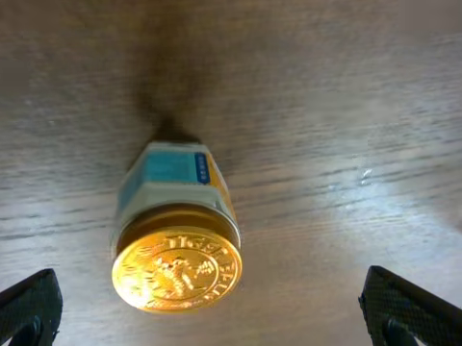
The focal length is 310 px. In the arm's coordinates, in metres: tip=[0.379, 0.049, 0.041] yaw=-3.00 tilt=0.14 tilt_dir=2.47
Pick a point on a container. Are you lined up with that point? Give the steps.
Container: pixel (176, 272)
Where the gripper would land: (211, 282)
Error right in the picture ~ -0.010 m
Error up in the picture ~ 0.006 m
Picture right, in the arm's axes = (cos(yaw), sin(yaw)) = (cos(-3.00), sin(-3.00)) = (-0.990, -0.141)
Picture up, in the arm's axes = (-sin(yaw), cos(yaw)) = (0.141, -0.990)
Move = error right * picture right + error up * picture up = -0.010 * (-0.990, -0.141) + 0.006 * (0.141, -0.990) = (0.011, -0.005) m
Goal = tip + move = (0.379, 0.049) + (0.011, -0.005) = (0.390, 0.044) m
Distance to move = sqrt(0.011**2 + (-0.005)**2) = 0.012 m
Lined up (within 0.02 m)? 0.012 < 0.02, so yes
